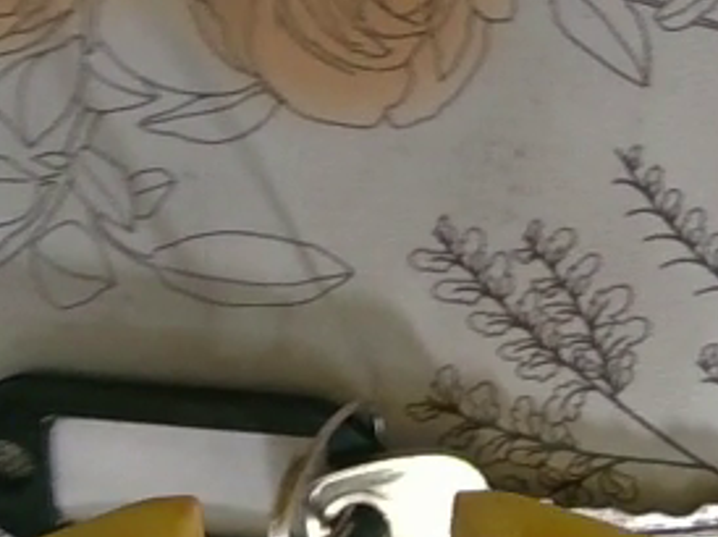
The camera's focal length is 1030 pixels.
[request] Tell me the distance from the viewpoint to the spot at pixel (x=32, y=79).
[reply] The distance between the lens and the spot at pixel (x=32, y=79) is 10 cm.
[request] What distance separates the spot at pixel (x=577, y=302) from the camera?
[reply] The spot at pixel (x=577, y=302) has a depth from the camera of 10 cm.
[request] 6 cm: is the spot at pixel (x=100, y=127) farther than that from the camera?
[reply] Yes.
